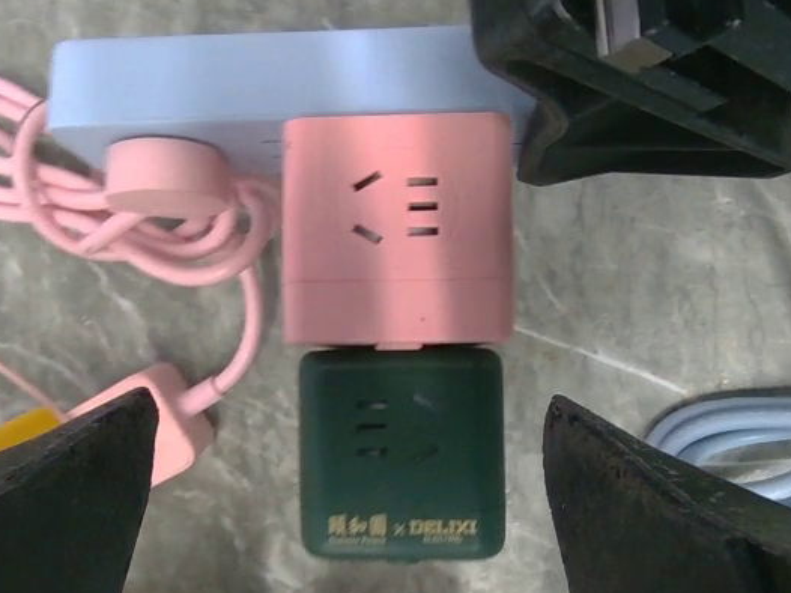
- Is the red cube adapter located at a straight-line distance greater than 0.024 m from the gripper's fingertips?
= yes
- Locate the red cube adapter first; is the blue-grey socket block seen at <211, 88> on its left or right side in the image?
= left
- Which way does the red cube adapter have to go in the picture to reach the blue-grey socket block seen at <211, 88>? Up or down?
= up
